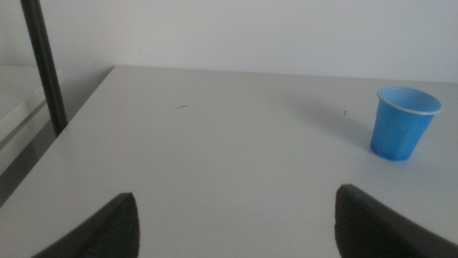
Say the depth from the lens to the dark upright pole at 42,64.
About 37.8 cm.
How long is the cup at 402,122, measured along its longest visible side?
About 9.3 cm.
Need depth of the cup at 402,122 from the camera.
About 38.2 cm.
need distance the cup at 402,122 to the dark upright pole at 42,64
About 42.5 cm.
